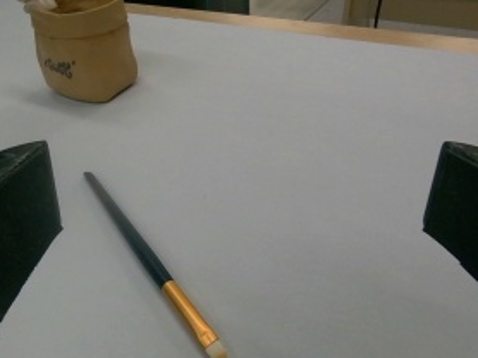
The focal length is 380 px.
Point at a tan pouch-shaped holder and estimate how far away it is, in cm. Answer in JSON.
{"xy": [86, 59], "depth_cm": 29.6}
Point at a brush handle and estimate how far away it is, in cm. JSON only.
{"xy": [147, 257], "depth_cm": 18.4}
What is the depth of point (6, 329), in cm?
16.6
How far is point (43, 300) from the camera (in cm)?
17.7
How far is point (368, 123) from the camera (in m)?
0.273
